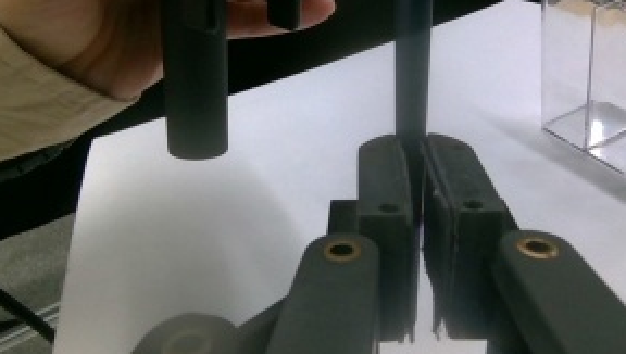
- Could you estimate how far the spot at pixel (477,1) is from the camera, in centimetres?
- 98.2 centimetres
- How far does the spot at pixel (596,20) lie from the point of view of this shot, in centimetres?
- 22.7 centimetres
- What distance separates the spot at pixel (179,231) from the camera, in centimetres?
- 32.6 centimetres
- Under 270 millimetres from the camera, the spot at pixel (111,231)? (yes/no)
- no
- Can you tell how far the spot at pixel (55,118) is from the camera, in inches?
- 8.0 inches
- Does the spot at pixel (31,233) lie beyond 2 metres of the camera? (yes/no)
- no
